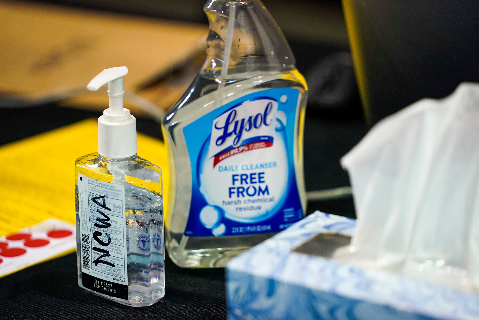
If I'm looking through this camera, how far away is the surface at (84, 243)?
=> roughly 22 inches
Tell me the distance from the viewpoint to the white pump dispenser.
=> roughly 21 inches
What distance separates the blue lysol label at pixel (244, 165) from the camera?
=> roughly 23 inches
Kindly provide the distance between the white pump dispenser at pixel (114, 116) and the blue lysol label at pixel (244, 165).
=> roughly 4 inches
Give the 3D distance separating the surface at (148, 198) and the hand sanitizer bottle at pixel (119, 208).
=> roughly 1 inch
What's the z-distance of the hand sanitizer bottle at pixel (119, 208) from the camera?
=> roughly 21 inches
